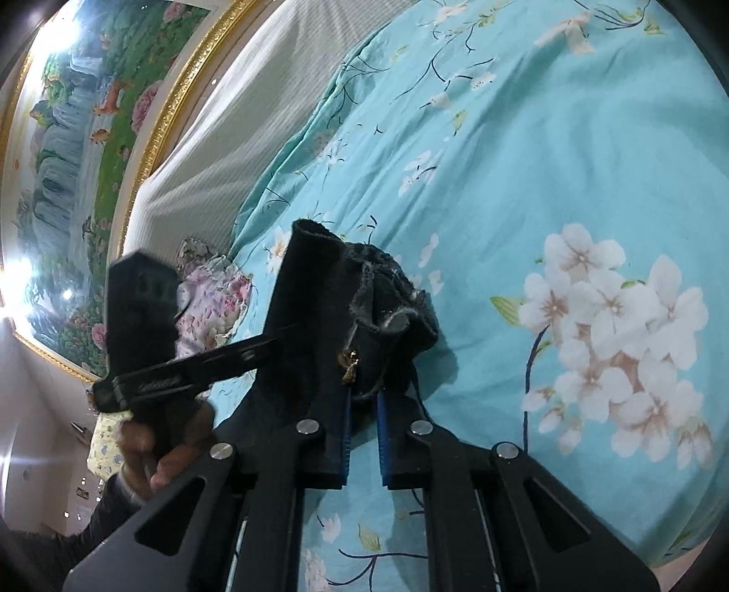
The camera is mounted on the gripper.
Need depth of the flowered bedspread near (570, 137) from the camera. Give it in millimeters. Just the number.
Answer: 77
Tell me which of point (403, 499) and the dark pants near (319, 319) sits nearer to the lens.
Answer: point (403, 499)
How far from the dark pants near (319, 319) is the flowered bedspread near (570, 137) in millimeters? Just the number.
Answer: 154
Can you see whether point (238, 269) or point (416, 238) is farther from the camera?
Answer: point (238, 269)
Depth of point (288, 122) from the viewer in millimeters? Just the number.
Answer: 521
